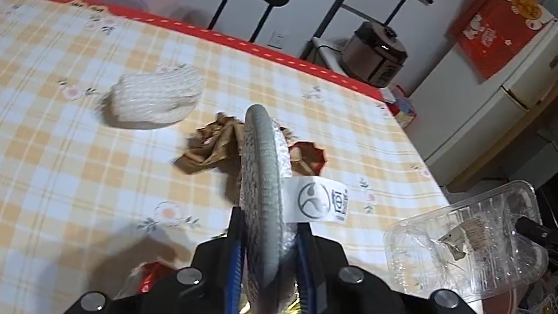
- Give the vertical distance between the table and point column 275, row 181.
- 23.5 cm
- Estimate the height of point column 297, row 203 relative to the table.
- 23.4 cm
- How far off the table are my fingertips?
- 20.3 cm
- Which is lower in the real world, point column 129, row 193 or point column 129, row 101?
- point column 129, row 193
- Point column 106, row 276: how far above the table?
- 0.0 cm
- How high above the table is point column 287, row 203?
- 23.3 cm
